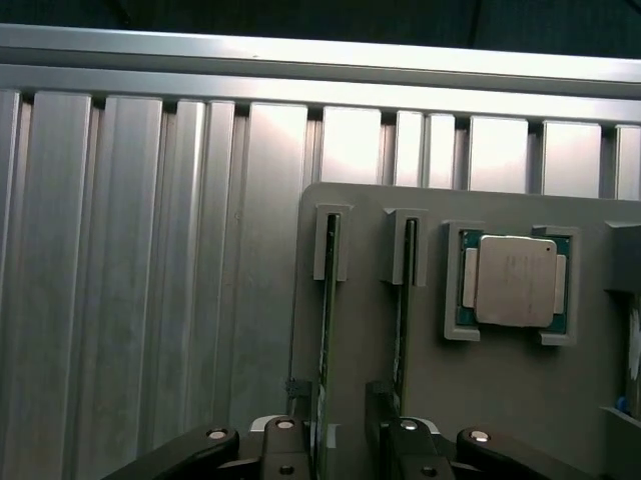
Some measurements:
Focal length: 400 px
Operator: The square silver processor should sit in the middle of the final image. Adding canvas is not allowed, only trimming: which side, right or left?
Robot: Left.
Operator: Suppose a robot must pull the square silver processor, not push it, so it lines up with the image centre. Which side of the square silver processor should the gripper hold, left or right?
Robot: Left.
